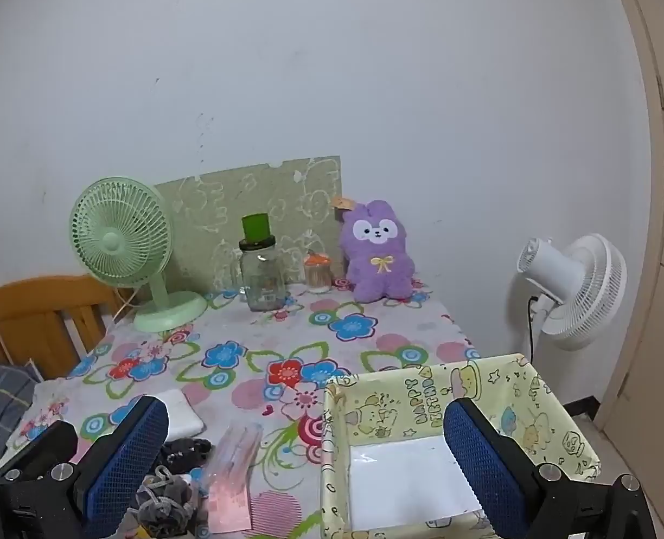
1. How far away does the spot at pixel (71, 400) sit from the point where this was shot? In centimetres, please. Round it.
Maybe 39 centimetres.
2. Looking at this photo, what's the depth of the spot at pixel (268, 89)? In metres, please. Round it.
Close to 0.65 metres.
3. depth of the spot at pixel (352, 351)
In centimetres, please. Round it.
Roughly 50 centimetres from the viewpoint.
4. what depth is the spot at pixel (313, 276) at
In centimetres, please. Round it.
71 centimetres.
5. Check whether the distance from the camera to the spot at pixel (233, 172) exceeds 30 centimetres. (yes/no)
yes
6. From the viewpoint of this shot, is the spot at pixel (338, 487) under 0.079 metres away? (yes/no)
no
